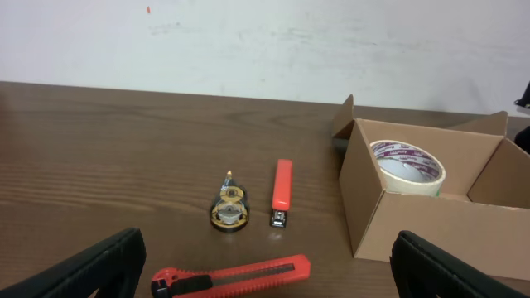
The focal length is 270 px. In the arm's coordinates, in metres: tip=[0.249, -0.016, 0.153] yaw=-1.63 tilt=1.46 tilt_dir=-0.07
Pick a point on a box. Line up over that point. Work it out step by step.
Box: at (472, 220)
Spot straight below the gripper: below the image
Offset right in the image ≈ 0.191 m
Offset up in the image ≈ 0.102 m
Image right, in the arm's axes = (cos(yaw), sin(yaw)) = (cos(-1.63), sin(-1.63)) = (-0.059, -0.998)
Image up, in the arm's axes = (-sin(yaw), cos(yaw)) = (0.998, -0.059)
Move = offset right · image right + offset up · image up = 0.191 · (-0.059, -0.998) + 0.102 · (0.998, -0.059) = (0.091, -0.197) m
Goal = tip + move = (0.249, -0.016) + (0.091, -0.197) = (0.340, -0.213) m
Length of the move = √(0.091² + (-0.197)²) = 0.217 m
Lined up to begin with (within 0.02 m)? 0.217 ≥ 0.02, so no
